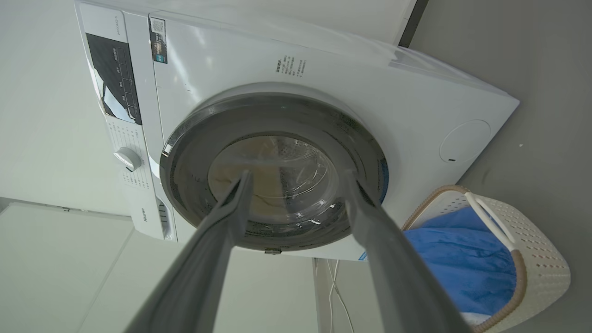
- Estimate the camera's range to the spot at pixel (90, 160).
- 127.2 cm
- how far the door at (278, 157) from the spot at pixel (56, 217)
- 178.5 cm
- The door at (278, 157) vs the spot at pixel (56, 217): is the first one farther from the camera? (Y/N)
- N
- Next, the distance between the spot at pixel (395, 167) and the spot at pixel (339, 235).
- 23.7 cm
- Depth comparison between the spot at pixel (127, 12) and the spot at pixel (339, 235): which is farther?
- The spot at pixel (339, 235)
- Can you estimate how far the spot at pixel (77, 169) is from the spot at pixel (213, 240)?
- 175.9 cm
